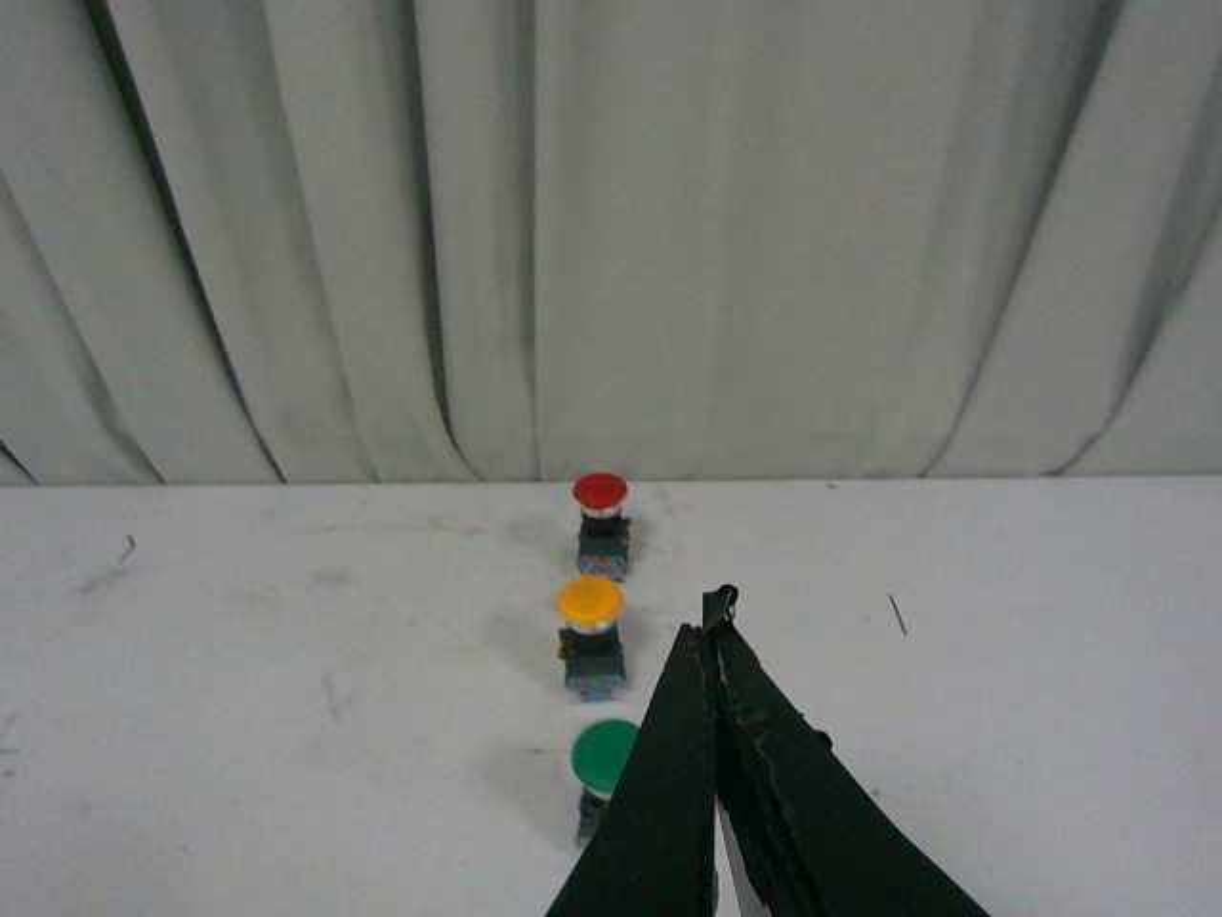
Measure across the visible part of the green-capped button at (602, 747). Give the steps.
Physical size ~ 3.2 cm
Opposite edges: (586, 785), (614, 721)
Size in pixels = sqrt((614 - 586)**2 + (785 - 721)**2) = 70 px
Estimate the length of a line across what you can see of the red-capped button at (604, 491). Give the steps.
Physical size ~ 3.7 cm
Opposite edges: (573, 491), (627, 491)
Size in pixels = 627 - 573 = 54 px
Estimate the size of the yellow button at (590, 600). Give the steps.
Physical size ~ 3.7 cm
Opposite edges: (558, 600), (623, 600)
Size in pixels = 623 - 558 = 65 px
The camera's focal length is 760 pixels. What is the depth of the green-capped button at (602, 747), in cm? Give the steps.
Depth = focal length * physical size / size in pixels = 760 * 3.2 / 70 = 34.7 cm
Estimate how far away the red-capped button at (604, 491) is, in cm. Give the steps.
Depth = focal length * physical size / size in pixels = 760 * 3.7 / 54 = 52.1 cm
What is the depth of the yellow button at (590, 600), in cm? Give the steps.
Depth = focal length * physical size / size in pixels = 760 * 3.7 / 65 = 43.3 cm
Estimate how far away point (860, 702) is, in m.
0.462
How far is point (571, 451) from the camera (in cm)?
64.1
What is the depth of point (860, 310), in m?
0.543
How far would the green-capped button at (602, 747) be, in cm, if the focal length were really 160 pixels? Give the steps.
Depth = focal length * physical size / size in pixels = 160 * 3.2 / 70 = 7.3 cm
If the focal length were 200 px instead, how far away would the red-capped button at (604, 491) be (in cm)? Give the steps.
Depth = focal length * physical size / size in pixels = 200 * 3.7 / 54 = 13.7 cm
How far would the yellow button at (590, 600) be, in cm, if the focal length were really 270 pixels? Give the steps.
Depth = focal length * physical size / size in pixels = 270 * 3.7 / 65 = 15.4 cm
